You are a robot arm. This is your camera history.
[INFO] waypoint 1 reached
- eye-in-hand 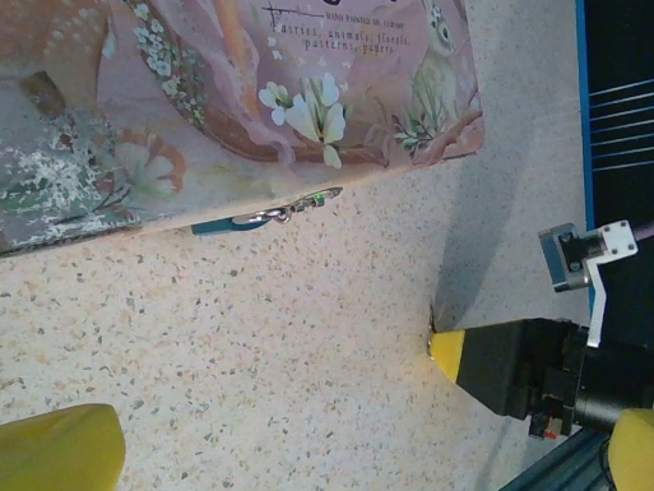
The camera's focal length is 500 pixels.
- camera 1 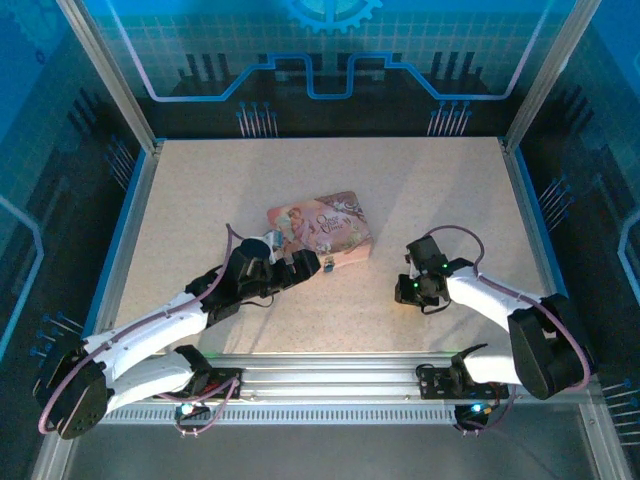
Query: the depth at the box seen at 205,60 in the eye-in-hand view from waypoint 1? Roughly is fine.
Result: Around 138 mm.
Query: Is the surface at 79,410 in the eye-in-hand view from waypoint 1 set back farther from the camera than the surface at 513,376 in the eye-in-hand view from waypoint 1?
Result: No.
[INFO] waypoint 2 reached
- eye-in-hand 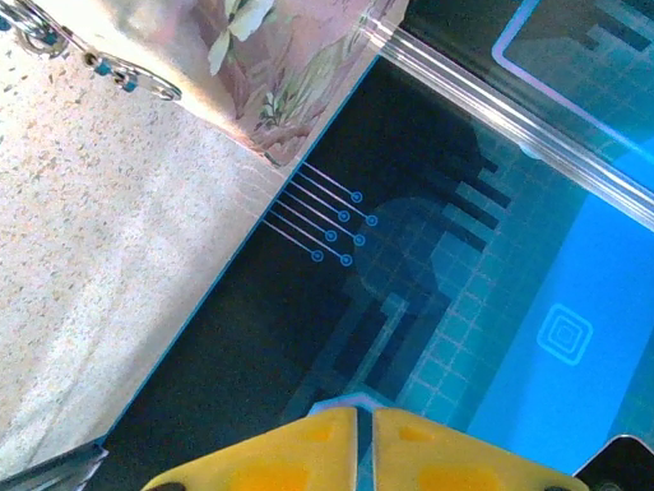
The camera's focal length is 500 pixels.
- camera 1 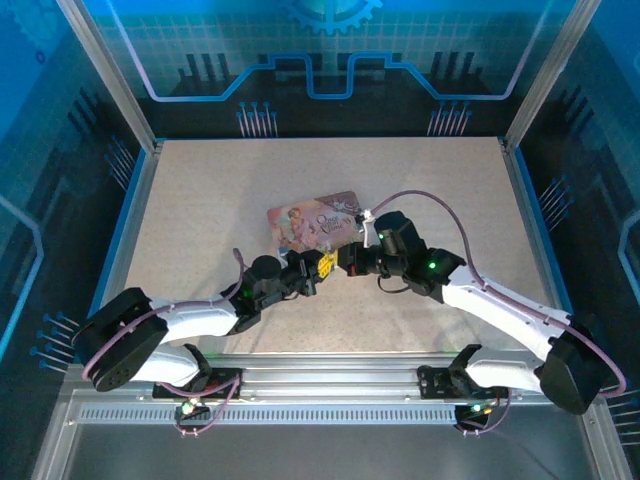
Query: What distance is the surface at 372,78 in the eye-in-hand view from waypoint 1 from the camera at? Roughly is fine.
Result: Around 190 mm.
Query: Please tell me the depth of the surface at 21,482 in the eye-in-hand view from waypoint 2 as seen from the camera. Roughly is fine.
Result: Around 430 mm.
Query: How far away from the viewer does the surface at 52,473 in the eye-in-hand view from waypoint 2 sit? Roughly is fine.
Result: Around 502 mm.
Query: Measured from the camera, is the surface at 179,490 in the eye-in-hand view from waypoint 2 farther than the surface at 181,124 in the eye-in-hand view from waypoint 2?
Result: No.
